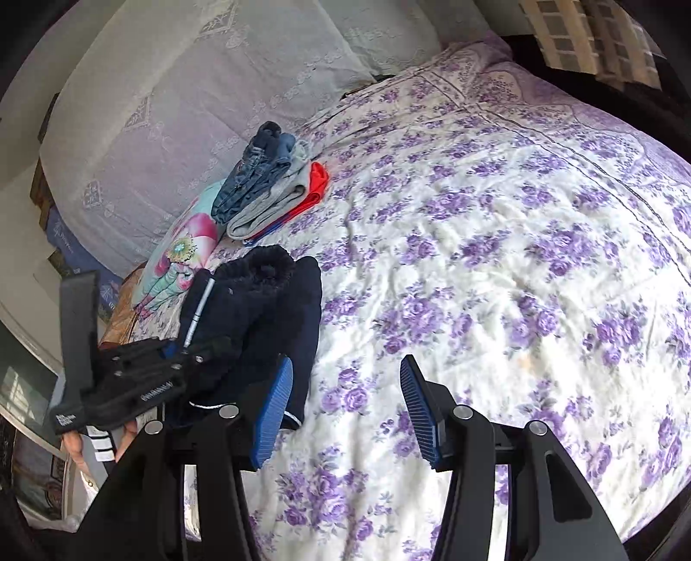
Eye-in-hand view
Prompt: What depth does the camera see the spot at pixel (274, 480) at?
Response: Around 0.180 m.

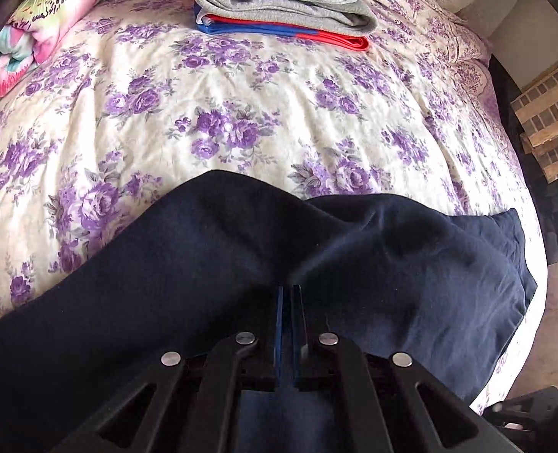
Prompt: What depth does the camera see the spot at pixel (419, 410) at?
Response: Around 0.039 m.

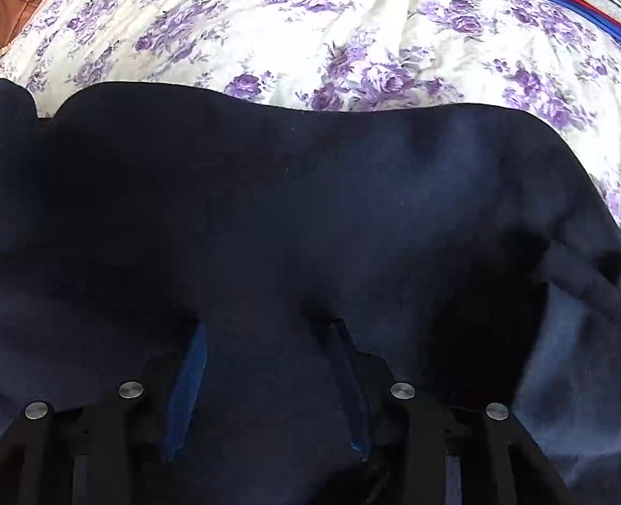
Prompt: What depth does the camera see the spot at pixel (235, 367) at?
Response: Around 0.113 m.

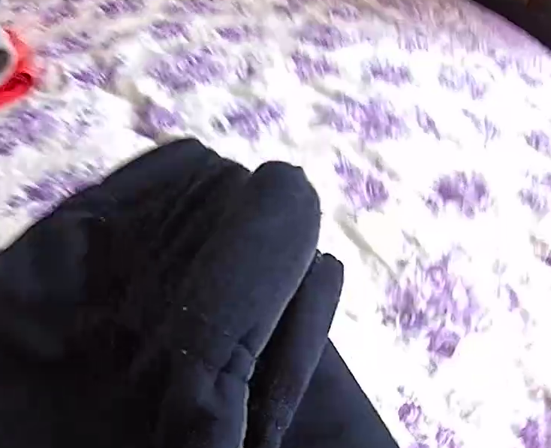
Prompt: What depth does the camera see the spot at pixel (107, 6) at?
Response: Around 0.474 m.

